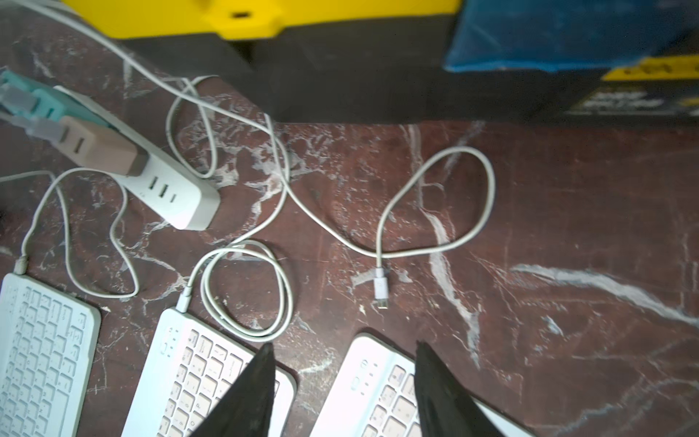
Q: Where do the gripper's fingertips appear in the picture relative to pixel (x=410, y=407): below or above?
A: above
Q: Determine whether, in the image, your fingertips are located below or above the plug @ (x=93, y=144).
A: below
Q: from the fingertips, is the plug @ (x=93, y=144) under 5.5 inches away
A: no
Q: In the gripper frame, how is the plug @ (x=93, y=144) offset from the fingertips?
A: left 7.6 inches, up 1.9 inches, forward 4.9 inches
